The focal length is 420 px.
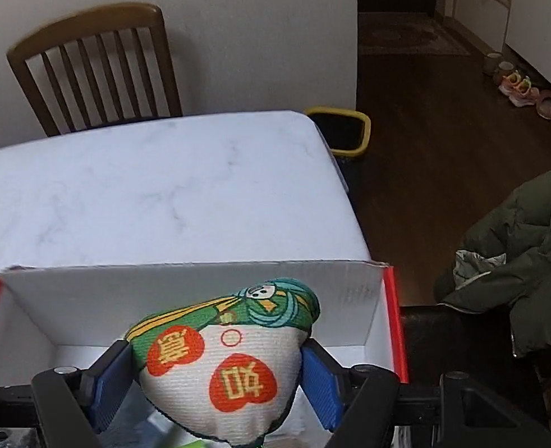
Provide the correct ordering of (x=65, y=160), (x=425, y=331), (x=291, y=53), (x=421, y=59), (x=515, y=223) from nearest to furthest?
1. (x=65, y=160)
2. (x=515, y=223)
3. (x=425, y=331)
4. (x=291, y=53)
5. (x=421, y=59)

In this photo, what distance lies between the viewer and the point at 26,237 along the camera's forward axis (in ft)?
1.389

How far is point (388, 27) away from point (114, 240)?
8.511ft

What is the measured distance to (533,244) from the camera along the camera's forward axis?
0.531 metres

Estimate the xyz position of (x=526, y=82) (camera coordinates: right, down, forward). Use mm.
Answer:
(1323, -734, 1810)

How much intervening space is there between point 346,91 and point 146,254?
3.597ft

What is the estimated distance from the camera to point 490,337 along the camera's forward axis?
0.628m

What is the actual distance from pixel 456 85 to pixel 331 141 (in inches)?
44.70

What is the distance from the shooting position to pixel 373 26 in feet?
8.100

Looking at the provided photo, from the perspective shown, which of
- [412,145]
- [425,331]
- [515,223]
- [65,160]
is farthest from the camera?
[412,145]

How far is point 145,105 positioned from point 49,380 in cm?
118.1

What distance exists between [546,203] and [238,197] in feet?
1.425

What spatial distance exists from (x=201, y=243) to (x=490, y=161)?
156.7 centimetres

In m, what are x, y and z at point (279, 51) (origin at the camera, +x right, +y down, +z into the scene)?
(0.023, -0.515, 1.189)

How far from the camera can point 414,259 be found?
128.9cm

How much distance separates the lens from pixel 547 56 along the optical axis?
1666 millimetres

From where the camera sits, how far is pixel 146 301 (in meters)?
0.278

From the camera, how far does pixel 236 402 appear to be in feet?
0.371

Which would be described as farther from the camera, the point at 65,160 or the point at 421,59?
the point at 421,59

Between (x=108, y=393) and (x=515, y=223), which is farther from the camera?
(x=515, y=223)

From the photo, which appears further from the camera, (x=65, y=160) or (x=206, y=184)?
(x=65, y=160)

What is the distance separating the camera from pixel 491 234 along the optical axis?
2.063 ft

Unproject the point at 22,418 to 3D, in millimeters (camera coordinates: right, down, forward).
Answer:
(-53, 42, 71)
